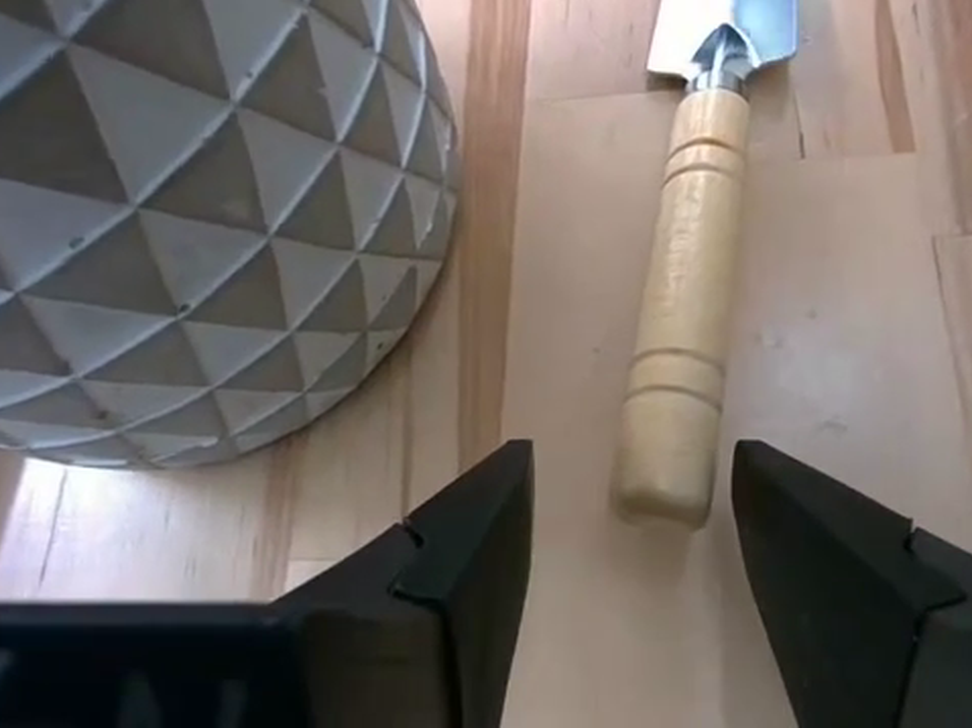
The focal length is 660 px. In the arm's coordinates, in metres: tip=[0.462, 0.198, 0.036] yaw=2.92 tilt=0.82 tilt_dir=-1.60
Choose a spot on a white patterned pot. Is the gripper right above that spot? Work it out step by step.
White patterned pot: pixel (190, 159)
Where the gripper would land: (637, 484)
Error right in the picture ≈ -0.047 m
Error up in the picture ≈ 0.028 m
Picture right, in the arm's axes = (cos(yaw), sin(yaw)) = (cos(2.92), sin(2.92)) = (-0.976, 0.220)
Picture up, in the arm's axes = (-sin(yaw), cos(yaw)) = (-0.220, -0.976)
Move = error right × picture right + error up × picture up = -0.047 × (-0.976, 0.220) + 0.028 × (-0.220, -0.976) = (0.040, -0.038) m
New position = tip + move = (0.462, 0.198) + (0.040, -0.038) = (0.502, 0.160) m
Distance to move = √(0.040² + (-0.038)²) = 0.055 m
Lined up (within 0.02 m)? 0.055 ≥ 0.02, so no
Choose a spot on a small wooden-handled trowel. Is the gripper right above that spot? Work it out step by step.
Small wooden-handled trowel: pixel (722, 35)
Where the gripper would land: (637, 484)
Error right in the picture ≈ 0.025 m
Error up in the picture ≈ 0.103 m
Picture right, in the arm's axes = (cos(yaw), sin(yaw)) = (cos(2.92), sin(2.92)) = (-0.976, 0.220)
Picture up, in the arm's axes = (-sin(yaw), cos(yaw)) = (-0.220, -0.976)
Move = error right × picture right + error up × picture up = 0.025 × (-0.976, 0.220) + 0.103 × (-0.220, -0.976) = (-0.047, -0.095) m
New position = tip + move = (0.462, 0.198) + (-0.047, -0.095) = (0.415, 0.103) m
Distance to move = √((-0.047)² + (-0.095)²) = 0.106 m
Lined up (within 0.02 m)? 0.106 ≥ 0.02, so no
